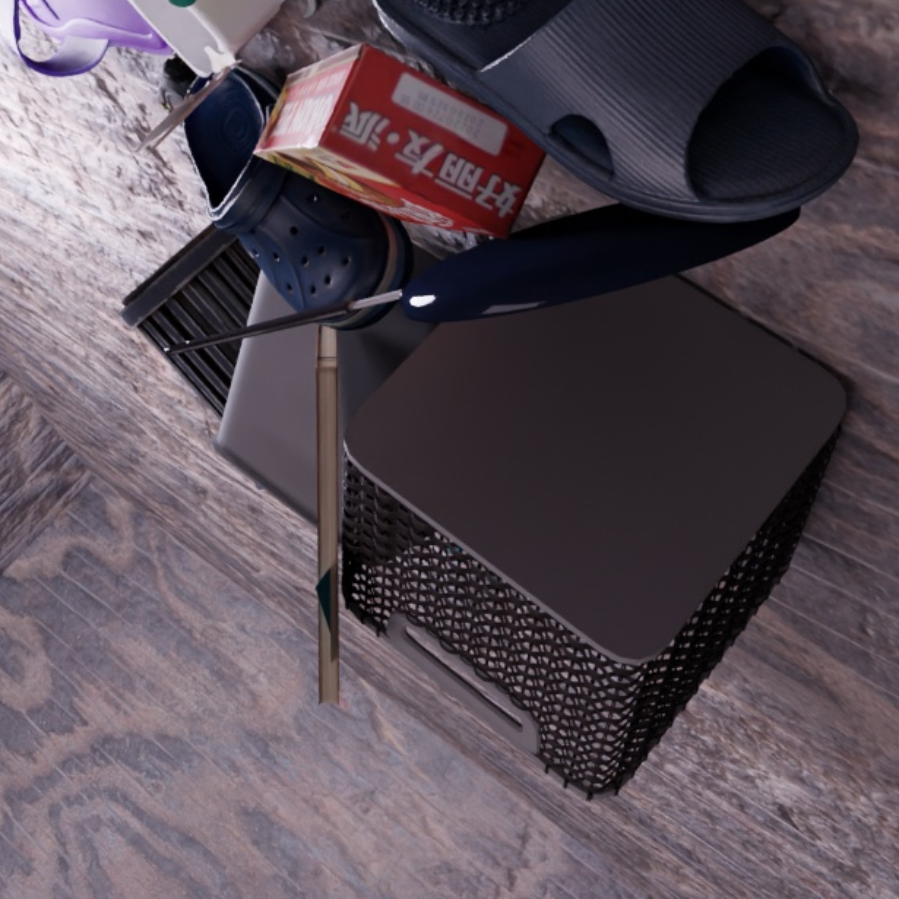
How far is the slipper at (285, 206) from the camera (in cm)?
95.2
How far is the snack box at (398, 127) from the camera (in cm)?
77.8
